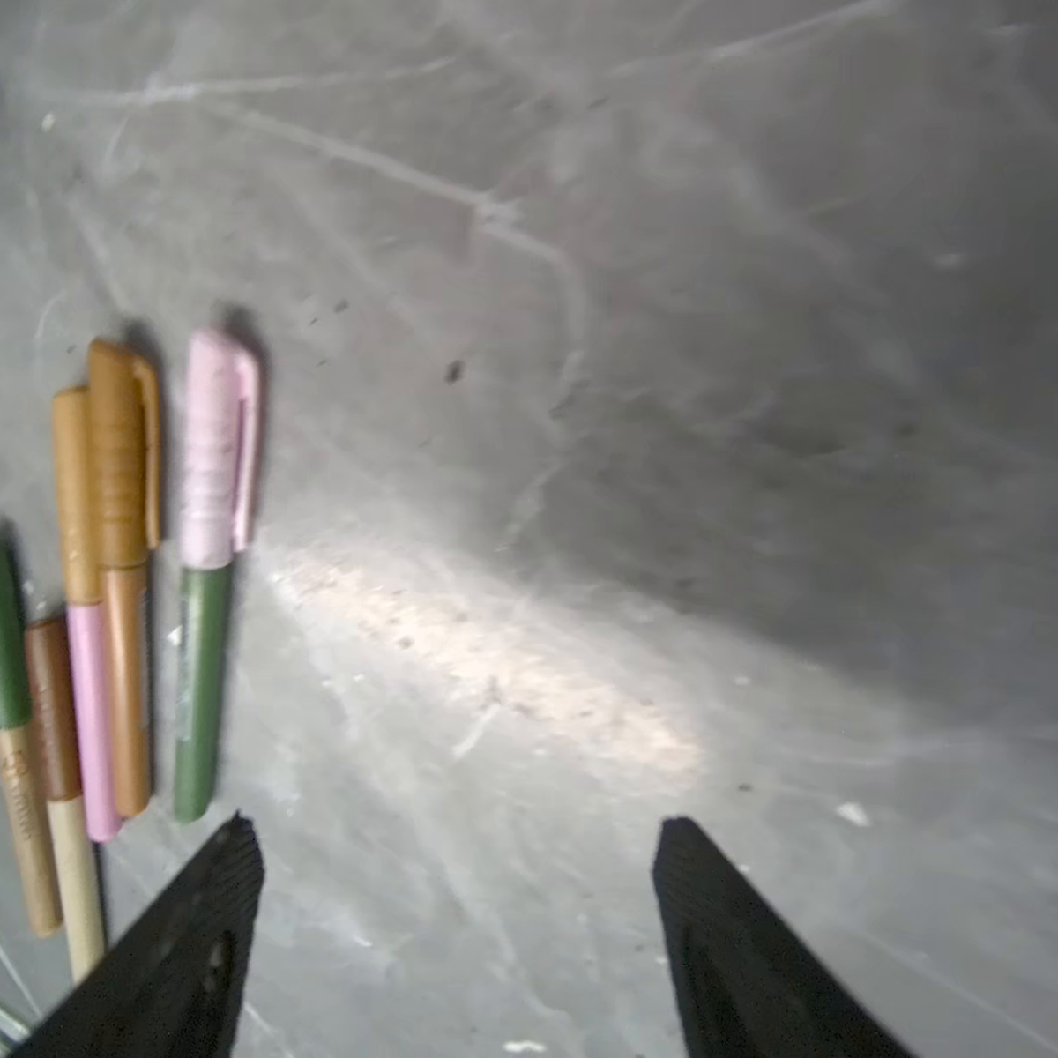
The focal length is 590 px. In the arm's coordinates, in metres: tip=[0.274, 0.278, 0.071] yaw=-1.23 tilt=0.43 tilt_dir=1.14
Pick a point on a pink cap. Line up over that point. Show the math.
Pink cap: pixel (219, 448)
Spot straight below the gripper: (520, 684)
Error right in the image ≈ -0.075 m
Error up in the image ≈ 0.055 m
Image right, in the arm's axes = (cos(yaw), sin(yaw)) = (cos(-1.23), sin(-1.23)) = (0.334, -0.942)
Image up, in the arm's axes = (-sin(yaw), cos(yaw)) = (0.942, 0.334)
Move = error right * image right + error up * image up = -0.075 * (0.334, -0.942) + 0.055 * (0.942, 0.334) = (0.027, 0.089) m
New position = tip + move = (0.274, 0.278) + (0.027, 0.089) = (0.301, 0.367) m
Length of the move = sqrt(0.027^2 + 0.089^2) = 0.093 m
Already lined up (within 0.02 m)? 0.093 >= 0.02, so no
